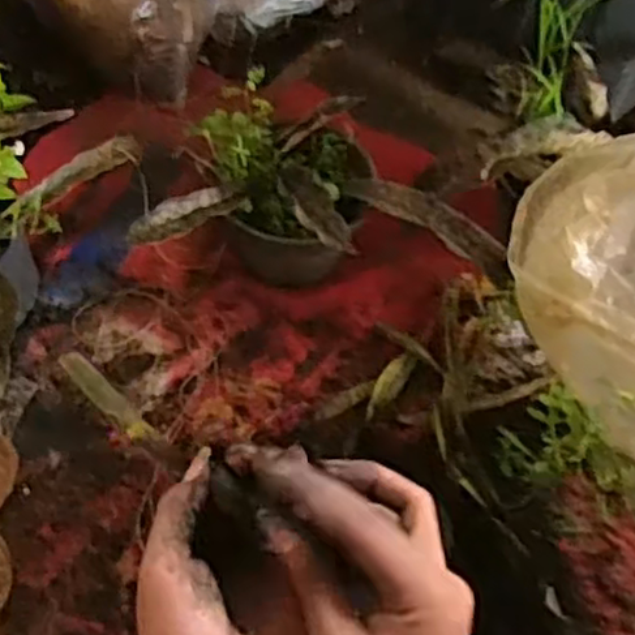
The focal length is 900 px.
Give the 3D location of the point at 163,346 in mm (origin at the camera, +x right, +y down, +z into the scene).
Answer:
(-135, 23, 777)

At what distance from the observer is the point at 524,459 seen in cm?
73.1

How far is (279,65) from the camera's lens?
1.006 metres

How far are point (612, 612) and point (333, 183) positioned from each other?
0.376 meters

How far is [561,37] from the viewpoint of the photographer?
754 millimetres

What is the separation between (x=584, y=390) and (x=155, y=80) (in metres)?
0.543

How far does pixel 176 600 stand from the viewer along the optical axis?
37.4 cm

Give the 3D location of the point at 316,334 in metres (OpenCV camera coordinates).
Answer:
(-0.004, 0.011, 0.785)

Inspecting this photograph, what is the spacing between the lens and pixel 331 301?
2.605 ft

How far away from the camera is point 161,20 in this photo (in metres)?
0.888

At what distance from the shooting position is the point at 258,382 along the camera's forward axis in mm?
766

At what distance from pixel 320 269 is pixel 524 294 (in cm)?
24.2

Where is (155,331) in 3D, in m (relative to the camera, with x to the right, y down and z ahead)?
(-0.143, 0.011, 0.783)

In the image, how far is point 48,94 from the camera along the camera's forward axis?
38.82 inches

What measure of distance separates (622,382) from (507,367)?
0.685ft

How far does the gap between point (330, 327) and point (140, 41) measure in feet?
1.191

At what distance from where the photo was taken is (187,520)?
40.1 cm

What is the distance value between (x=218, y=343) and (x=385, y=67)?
39.2cm
